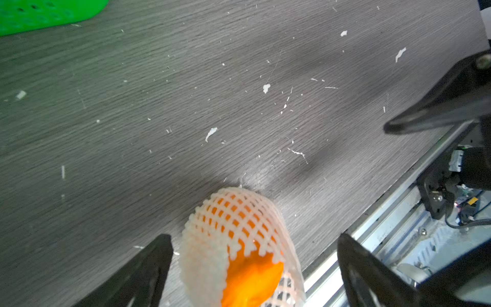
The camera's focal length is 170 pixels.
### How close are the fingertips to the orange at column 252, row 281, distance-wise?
24 mm.

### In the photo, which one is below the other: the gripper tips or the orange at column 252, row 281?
The orange at column 252, row 281.

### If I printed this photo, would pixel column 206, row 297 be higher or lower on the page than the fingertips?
Lower.

